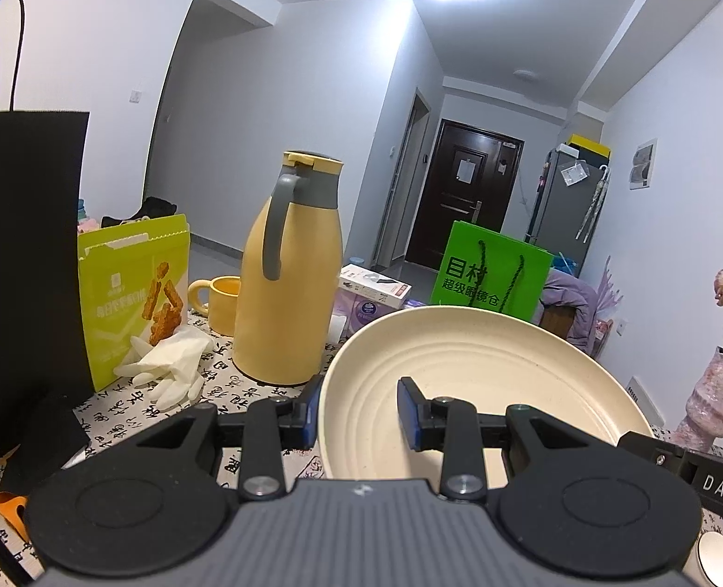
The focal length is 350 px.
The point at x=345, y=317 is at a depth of 2.1 ft.
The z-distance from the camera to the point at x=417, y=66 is 9.6 ft.
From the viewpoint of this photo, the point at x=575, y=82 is 8.7 ft away.
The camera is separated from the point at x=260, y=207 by 10.2 ft.
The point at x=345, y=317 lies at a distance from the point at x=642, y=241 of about 6.6 ft.
